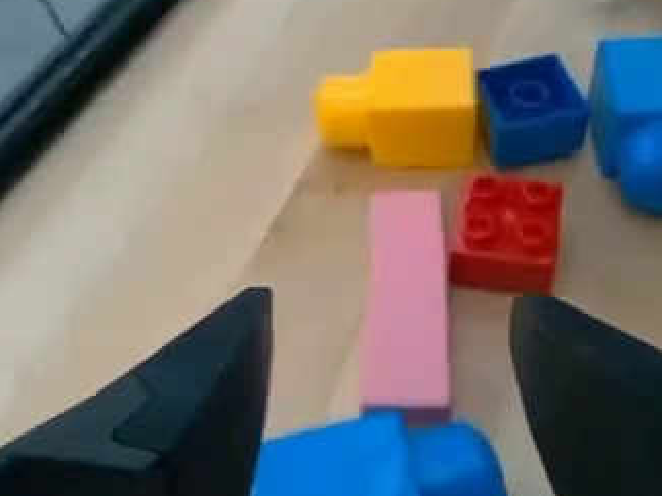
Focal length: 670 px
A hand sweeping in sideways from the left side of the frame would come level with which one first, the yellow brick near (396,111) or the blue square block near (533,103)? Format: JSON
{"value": "the yellow brick"}

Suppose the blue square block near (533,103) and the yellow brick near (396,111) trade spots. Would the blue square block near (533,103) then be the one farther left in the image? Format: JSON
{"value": "yes"}

